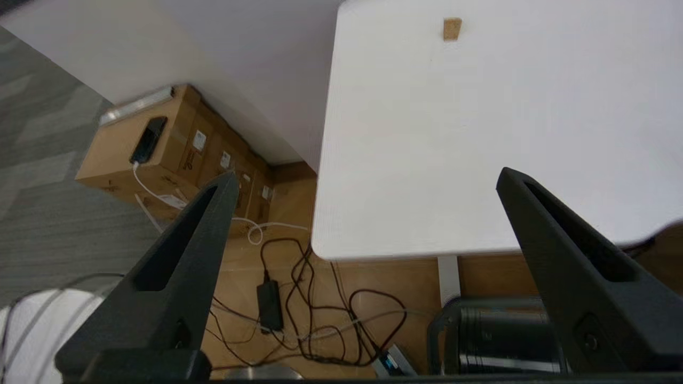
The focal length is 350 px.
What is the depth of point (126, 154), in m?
1.073
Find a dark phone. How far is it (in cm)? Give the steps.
Position in the image: (148, 140)
Endpoints: (137, 163), (160, 117)
Size in pixels = sqrt((160 - 137)**2 + (163 - 117)**2) = 51 px
Actual size ~ 16.4 cm
Depth = focal length * actual size / size in pixels = 350 * 16.4 / 51 = 112.5 cm
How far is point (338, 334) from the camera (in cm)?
121.5
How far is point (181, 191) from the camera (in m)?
1.142
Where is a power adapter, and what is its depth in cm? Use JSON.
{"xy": [269, 306], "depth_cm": 134.6}
